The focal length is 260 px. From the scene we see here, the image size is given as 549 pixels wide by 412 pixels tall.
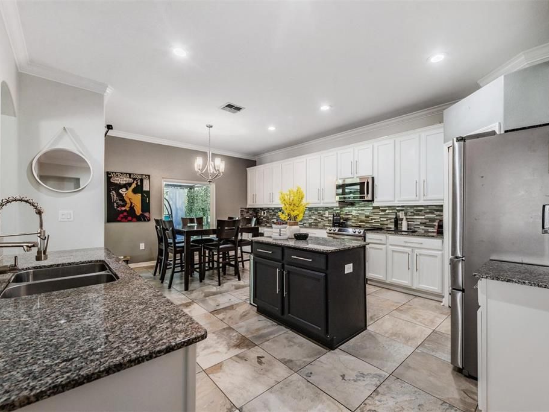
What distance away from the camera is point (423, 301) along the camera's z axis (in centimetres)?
329

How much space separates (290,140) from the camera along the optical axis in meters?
5.65

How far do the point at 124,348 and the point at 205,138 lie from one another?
5185 mm

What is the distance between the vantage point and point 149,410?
721mm

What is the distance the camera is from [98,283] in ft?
5.23

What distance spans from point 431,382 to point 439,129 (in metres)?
3.08

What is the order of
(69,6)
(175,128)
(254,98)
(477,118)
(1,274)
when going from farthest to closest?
(175,128) > (254,98) > (477,118) > (69,6) > (1,274)

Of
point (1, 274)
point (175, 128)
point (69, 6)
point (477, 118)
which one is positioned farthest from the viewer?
point (175, 128)

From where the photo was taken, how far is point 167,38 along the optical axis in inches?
91.6

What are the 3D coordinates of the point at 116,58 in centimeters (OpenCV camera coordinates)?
(-158, -148, 266)

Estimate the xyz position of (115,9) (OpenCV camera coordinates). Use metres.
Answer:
(-1.20, -1.50, 2.02)

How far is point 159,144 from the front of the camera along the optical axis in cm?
557

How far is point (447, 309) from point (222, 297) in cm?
284

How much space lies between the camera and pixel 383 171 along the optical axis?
4069 millimetres

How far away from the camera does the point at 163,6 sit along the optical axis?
1.98 m

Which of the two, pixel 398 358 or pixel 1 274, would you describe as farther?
pixel 398 358

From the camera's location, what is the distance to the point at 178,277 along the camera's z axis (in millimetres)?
4546

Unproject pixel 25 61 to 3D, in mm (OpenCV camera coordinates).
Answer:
(-2492, -1450, 2724)

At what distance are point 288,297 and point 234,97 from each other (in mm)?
2642

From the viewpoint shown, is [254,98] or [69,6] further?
[254,98]

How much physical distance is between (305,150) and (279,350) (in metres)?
4.44

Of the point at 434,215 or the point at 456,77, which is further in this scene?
the point at 434,215

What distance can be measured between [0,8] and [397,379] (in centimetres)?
393
